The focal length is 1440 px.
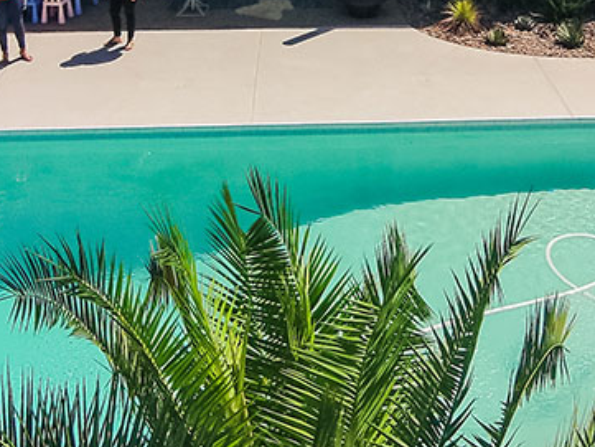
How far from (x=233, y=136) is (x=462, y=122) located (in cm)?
236

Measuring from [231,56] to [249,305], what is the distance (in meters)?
11.6

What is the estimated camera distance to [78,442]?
516 centimetres

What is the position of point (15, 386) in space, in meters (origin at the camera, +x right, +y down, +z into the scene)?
(-1.92, 1.11, 9.94)

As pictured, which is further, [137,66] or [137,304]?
[137,66]

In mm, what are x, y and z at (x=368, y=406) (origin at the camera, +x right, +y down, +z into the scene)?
(239, 615, 4913)

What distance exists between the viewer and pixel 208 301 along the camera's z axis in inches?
237

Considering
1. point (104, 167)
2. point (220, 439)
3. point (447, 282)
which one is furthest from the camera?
point (104, 167)

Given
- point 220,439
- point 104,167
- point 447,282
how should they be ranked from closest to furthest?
1. point 220,439
2. point 447,282
3. point 104,167

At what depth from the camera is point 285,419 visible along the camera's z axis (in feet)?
16.9

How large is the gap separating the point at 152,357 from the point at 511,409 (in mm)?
1405

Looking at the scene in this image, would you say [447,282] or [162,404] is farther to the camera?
[447,282]

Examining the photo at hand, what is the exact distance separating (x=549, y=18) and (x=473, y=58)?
5.61 ft

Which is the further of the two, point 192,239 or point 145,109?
point 145,109

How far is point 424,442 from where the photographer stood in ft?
17.5

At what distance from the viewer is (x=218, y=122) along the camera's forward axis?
14.9m

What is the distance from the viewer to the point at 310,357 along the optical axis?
5152 millimetres

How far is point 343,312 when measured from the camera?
576 cm

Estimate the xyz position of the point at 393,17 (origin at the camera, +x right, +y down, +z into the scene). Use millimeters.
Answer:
(1242, -2676, 18620)

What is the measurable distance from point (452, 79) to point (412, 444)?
36.7 feet

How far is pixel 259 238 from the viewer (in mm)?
5854

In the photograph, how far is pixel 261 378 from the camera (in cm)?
545

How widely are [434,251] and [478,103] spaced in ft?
11.1
